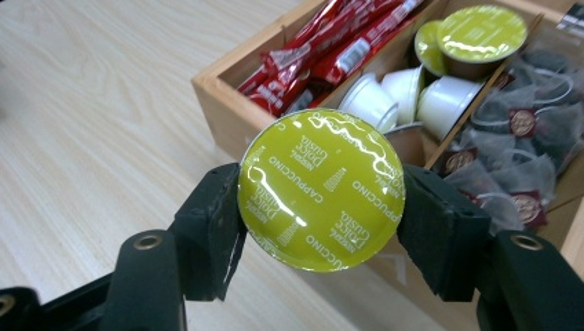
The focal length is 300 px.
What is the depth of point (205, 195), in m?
0.08
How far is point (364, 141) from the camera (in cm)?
9.0
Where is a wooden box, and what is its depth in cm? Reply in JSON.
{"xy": [237, 119], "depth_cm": 18.9}
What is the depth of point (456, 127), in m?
0.18
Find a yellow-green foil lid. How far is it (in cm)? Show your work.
Position in the image: (321, 195)
Endpoints: (321, 109), (321, 271)
Size in pixels = 271 - 109 = 162 px
True size ~ 4.8 cm
Depth = focal length * true size / size in pixels = 300 * 4.8 / 162 = 8.9 cm
